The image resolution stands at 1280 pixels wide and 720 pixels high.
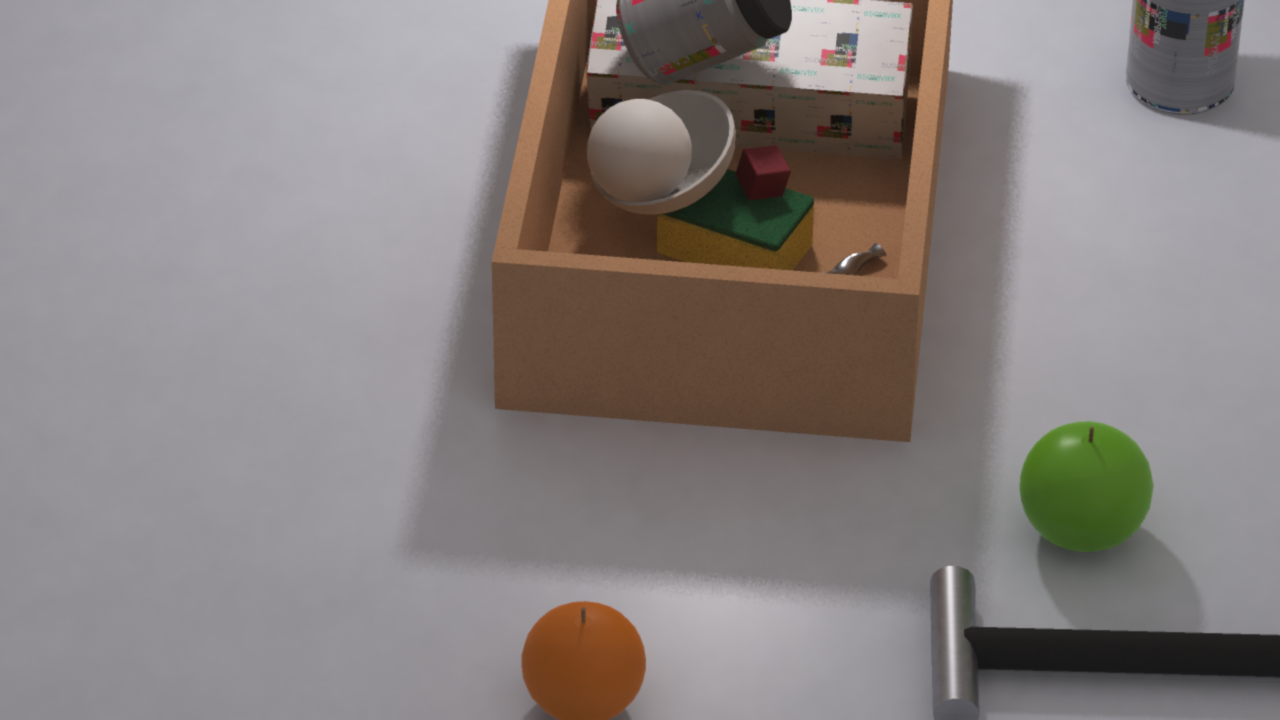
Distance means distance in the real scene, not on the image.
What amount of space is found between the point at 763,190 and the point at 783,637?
356 mm

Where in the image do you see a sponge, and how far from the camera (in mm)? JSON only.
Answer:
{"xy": [739, 228], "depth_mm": 2863}

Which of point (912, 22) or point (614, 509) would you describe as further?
point (912, 22)

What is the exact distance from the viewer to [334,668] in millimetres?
2625

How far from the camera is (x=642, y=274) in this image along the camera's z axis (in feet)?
8.89

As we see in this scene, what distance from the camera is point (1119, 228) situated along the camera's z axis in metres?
2.93

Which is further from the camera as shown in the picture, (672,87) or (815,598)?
(672,87)

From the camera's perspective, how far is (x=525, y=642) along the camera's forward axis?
257.9 cm

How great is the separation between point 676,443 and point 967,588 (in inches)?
9.07

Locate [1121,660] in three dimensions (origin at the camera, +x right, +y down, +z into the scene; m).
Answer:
(0.281, 0.175, 2.608)

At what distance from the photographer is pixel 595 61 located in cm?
294.0

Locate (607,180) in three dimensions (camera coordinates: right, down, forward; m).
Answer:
(-0.021, -0.114, 2.837)

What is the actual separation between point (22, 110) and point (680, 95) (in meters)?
0.46

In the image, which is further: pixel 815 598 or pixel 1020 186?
pixel 1020 186

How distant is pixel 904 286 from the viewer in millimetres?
2702

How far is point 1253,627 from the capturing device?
265.4 cm

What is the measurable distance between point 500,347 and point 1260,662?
509 millimetres

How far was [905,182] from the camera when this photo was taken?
2.96 metres
